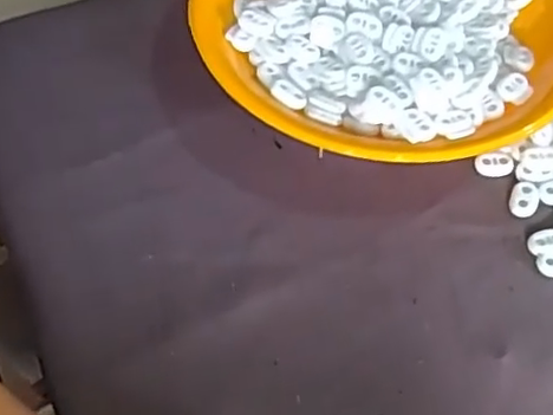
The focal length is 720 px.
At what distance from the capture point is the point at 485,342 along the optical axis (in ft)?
1.140

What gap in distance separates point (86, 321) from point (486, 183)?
0.225 metres

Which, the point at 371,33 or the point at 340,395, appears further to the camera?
the point at 371,33

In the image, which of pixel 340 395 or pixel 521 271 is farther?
pixel 521 271

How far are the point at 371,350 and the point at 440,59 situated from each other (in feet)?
0.563

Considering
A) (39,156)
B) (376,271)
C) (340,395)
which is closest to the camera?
(340,395)

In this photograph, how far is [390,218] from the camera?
0.387 m

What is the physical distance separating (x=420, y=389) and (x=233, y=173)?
0.157 metres

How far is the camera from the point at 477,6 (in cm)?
45.3

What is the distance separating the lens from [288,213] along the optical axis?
394 millimetres

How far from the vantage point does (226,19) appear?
443mm

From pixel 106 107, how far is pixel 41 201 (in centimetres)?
7.1

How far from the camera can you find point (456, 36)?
1.402 ft

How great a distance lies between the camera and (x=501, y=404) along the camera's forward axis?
33.1 cm

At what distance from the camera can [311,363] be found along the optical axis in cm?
34.5

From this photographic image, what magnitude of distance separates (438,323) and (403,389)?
1.53 inches

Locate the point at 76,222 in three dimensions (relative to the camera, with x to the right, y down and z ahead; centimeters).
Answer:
(-10.3, 0.7, 38.5)

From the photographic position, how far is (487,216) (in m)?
0.389

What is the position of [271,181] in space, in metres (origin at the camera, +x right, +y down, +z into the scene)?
(-0.002, -0.015, 0.405)

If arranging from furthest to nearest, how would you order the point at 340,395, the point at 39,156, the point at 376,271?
the point at 39,156, the point at 376,271, the point at 340,395

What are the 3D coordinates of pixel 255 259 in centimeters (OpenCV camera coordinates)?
(-1.0, 2.7, 37.8)

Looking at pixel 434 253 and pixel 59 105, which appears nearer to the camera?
pixel 434 253

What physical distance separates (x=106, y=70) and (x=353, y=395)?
244 millimetres
